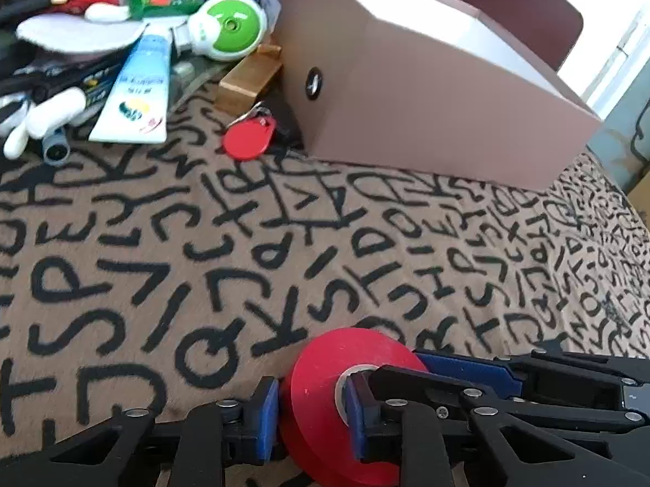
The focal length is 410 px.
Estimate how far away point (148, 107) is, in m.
0.23
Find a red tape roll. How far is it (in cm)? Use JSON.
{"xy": [313, 432], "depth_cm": 13.9}
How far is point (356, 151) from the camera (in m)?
0.30
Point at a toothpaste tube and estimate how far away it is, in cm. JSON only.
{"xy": [133, 116], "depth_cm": 22.1}
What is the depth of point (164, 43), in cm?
25.8
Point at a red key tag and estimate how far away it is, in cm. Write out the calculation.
Pixel: (246, 141)
Edge pixels: (224, 148), (274, 130)
Size in pixels = sqrt((274 - 224)^2 + (148 - 130)^2) = 53 px
Physical size: about 3.6 cm
Depth = focal length * physical size / size in pixels = 410 * 3.6 / 53 = 27.8 cm
